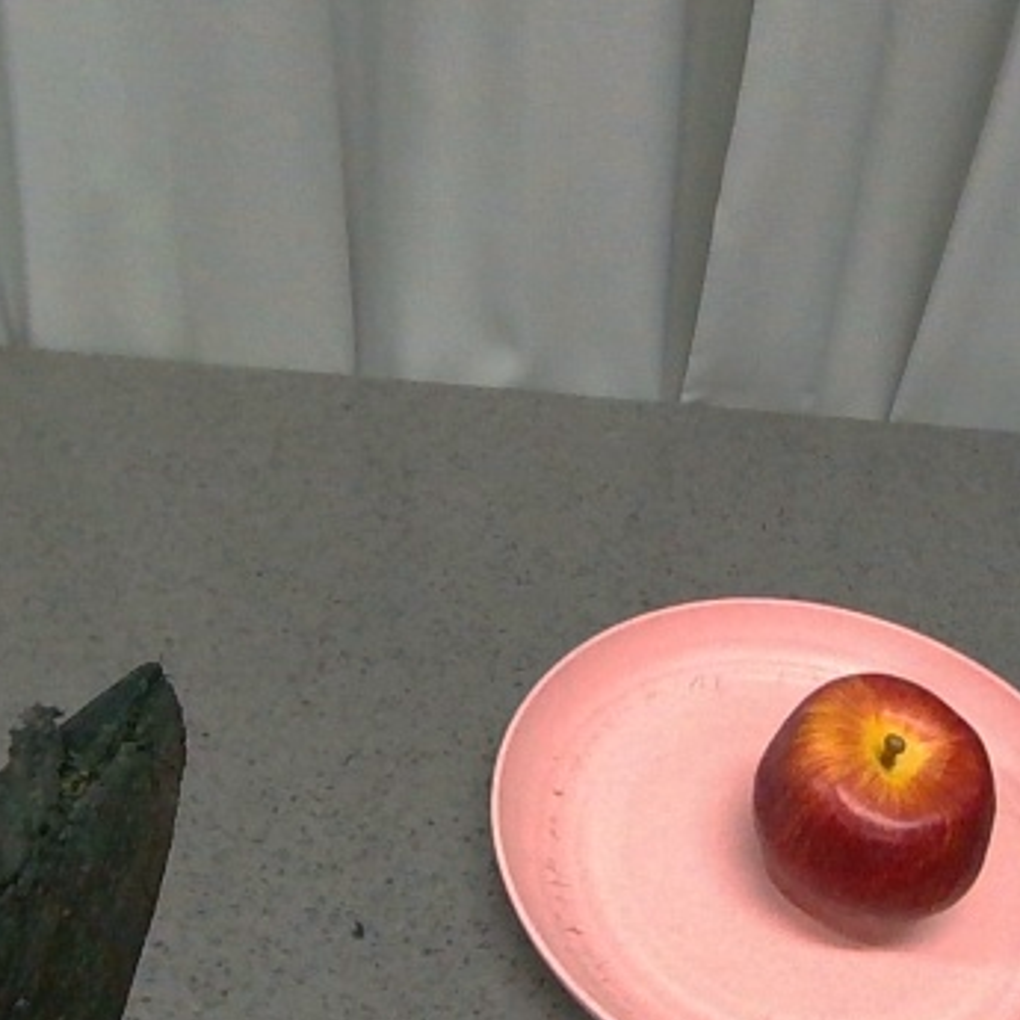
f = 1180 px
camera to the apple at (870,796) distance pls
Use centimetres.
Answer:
37.0 cm.
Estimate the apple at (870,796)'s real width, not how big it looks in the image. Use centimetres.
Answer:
7.4 cm.
